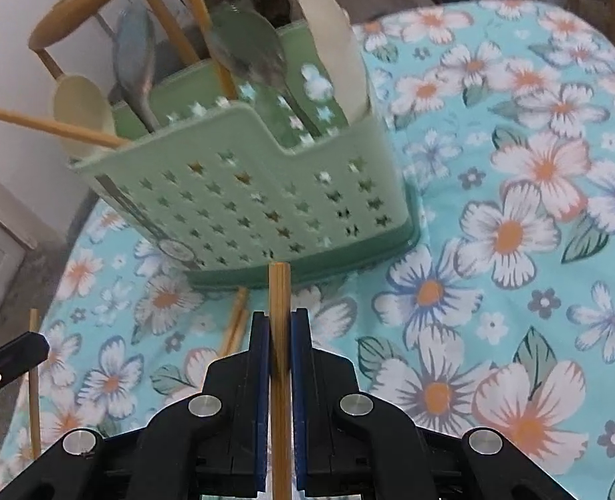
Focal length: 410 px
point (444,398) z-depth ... 19cm
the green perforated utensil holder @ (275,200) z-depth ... 22cm
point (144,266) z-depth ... 35cm
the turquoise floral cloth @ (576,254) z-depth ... 19cm
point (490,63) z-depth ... 31cm
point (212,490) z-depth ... 7cm
